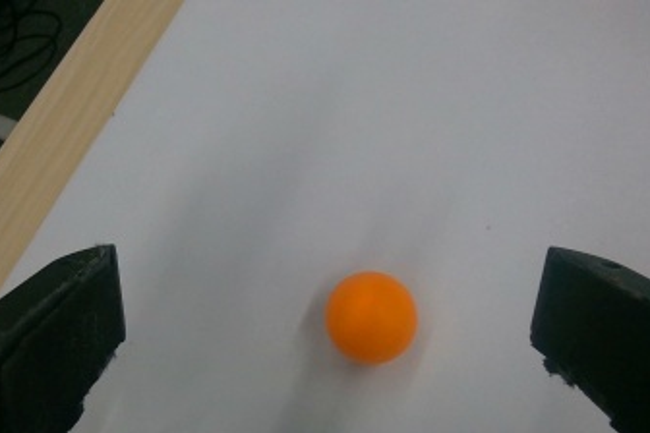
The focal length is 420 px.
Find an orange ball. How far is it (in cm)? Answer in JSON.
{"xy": [370, 304], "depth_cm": 17.7}
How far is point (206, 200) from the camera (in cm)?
25.2
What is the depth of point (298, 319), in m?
0.218
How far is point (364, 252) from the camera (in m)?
0.223
